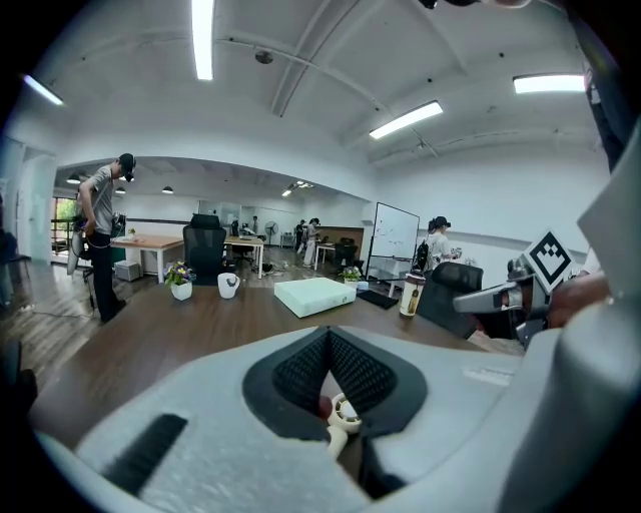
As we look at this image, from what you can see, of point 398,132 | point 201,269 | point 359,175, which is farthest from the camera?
point 359,175

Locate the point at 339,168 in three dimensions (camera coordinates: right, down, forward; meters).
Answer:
(0.293, -1.929, 3.186)

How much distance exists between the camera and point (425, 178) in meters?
2.681

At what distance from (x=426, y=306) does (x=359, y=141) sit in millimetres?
3380

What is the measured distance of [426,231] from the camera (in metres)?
2.778

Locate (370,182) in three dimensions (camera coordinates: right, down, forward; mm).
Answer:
(1143, -1839, 3660)

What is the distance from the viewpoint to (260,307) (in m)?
0.561

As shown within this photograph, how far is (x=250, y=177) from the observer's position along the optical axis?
4.416 metres

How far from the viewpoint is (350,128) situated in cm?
272.3

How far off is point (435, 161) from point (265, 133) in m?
3.417

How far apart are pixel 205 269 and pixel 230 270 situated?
1.446ft

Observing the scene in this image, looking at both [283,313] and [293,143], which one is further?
[293,143]

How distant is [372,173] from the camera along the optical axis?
3.653 m

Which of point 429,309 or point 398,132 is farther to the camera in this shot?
point 398,132

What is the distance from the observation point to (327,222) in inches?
217.15

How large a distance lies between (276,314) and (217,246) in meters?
1.554

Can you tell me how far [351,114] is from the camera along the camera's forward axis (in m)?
2.287
